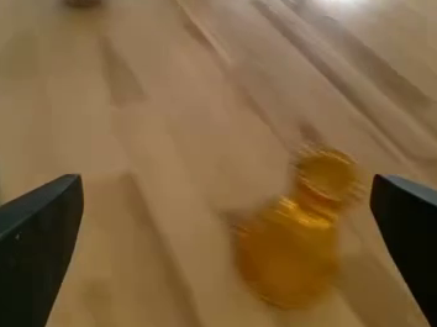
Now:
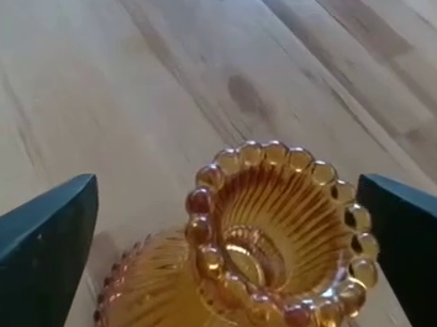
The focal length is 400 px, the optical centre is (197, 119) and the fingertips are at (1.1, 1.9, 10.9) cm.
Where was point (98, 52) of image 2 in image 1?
[216, 108]
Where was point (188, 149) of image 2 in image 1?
[273, 163]
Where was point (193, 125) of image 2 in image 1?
[276, 149]
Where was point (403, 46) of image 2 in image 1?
[425, 101]
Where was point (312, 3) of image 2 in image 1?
[356, 72]
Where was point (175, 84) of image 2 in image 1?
[264, 126]
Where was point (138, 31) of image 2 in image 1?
[240, 95]
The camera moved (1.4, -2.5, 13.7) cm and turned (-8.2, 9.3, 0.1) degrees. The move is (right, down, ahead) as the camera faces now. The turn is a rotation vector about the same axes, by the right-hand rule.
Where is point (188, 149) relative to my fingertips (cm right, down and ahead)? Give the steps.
Same point in image 1: (273, 163)
Lens distortion: small
Corrected for the turn = (273, 163) rotated by (8.2, -9.3, -0.1) degrees = (207, 105)
Parallax in y = 105 - 149 = -44 px
Pixels from centre = 105 - 119 = -14 px
Depth = (focal length * move down - pixels from centre * move ahead) / parallax = (400 * (-2.5) - (-14) * 13.7) / (-44) = (-1000 - (-191.8)) / (-44) = -808.2 / (-44) = 18.4 cm
Right of the camera = (x - centre x) * depth / focal length = (188 - 197) * 18.4 / 400 = -0.4 cm
Down from the camera = (y - centre y) * depth / focal length = (149 - 119) * 18.4 / 400 = 1.4 cm
Offset = (right, down, depth) - fingertips = (-0.4, 1.4, 18.4) - (1.1, 1.9, 10.9) = (-1.5, -0.5, 7.5) cm
If I closed now, would that point be between the fingertips? no
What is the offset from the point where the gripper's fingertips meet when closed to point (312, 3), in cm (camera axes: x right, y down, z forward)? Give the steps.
Same point in image 1: (356, 72)
Lens distortion: small
Corrected for the turn = (356, 72) rotated by (8.2, -9.3, -0.1) degrees = (288, 16)
Parallax in x = 288 - 312 = -24 px
Pixels from centre = 288 - 197 = 91 px
Depth = (focal length * move right - pixels from centre * move ahead) / parallax = (400 * 1.4 - 91 * 13.7) / (-24) = (560 - 1246.7) / (-24) = -686.7 / (-24) = 28.6 cm
Right of the camera = (x - centre x) * depth / focal length = (312 - 197) * 28.6 / 400 = 8.2 cm
Down from the camera = (y - centre y) * depth / focal length = (3 - 119) * 28.6 / 400 = -8.3 cm
Offset = (right, down, depth) - fingertips = (8.2, -8.3, 28.6) - (1.1, 1.9, 10.9) = (7.1, -10.2, 17.7) cm
If I closed now, would that point be between the fingertips? no
